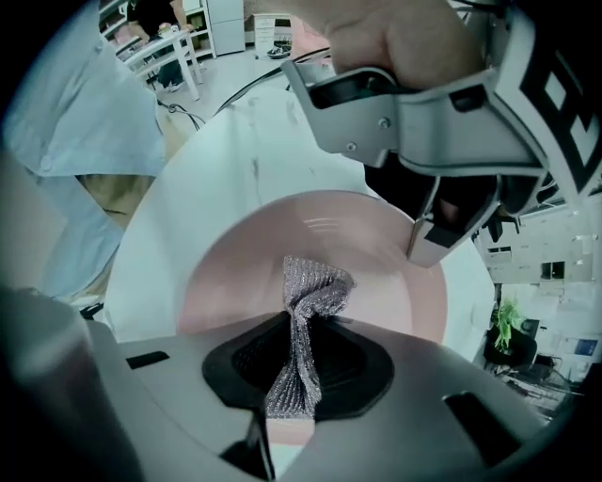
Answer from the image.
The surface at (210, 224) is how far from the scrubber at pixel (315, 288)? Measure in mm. 110mm
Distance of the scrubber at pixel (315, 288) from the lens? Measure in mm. 105mm
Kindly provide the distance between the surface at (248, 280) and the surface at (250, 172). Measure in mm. 103mm
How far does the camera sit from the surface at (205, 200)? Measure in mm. 120mm
